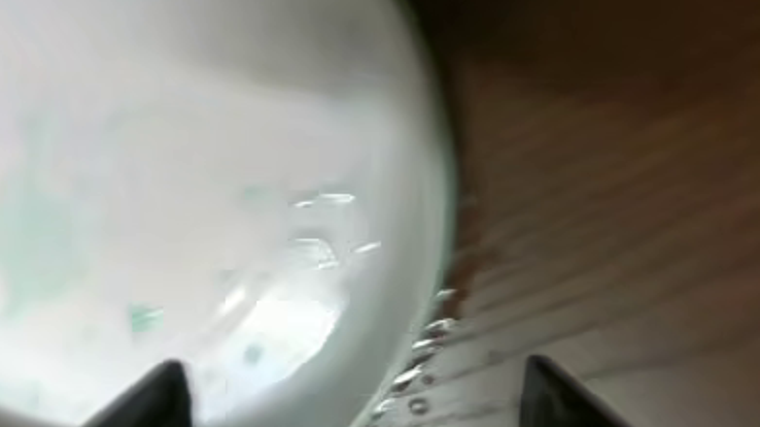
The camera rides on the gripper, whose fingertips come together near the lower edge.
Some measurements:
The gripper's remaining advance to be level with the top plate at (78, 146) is 8 centimeters.
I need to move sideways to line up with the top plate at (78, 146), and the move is 7 centimeters to the left.
